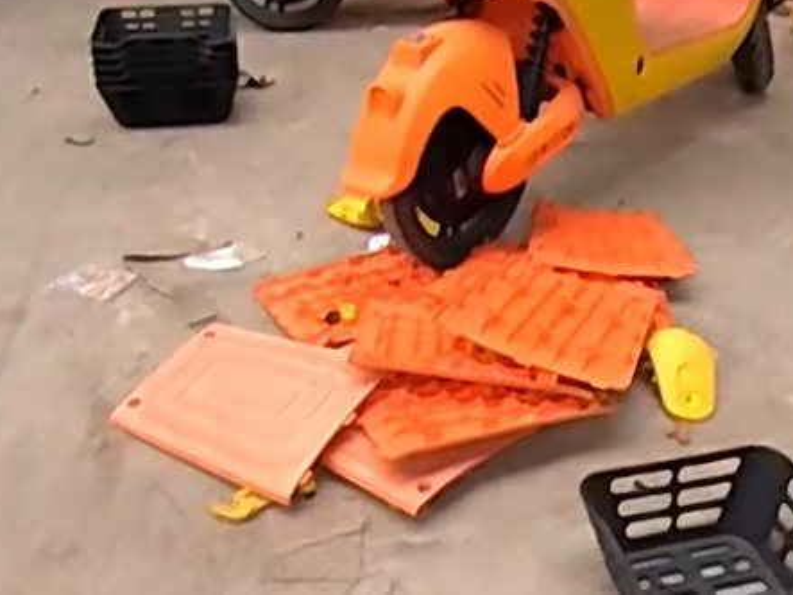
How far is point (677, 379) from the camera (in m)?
1.452
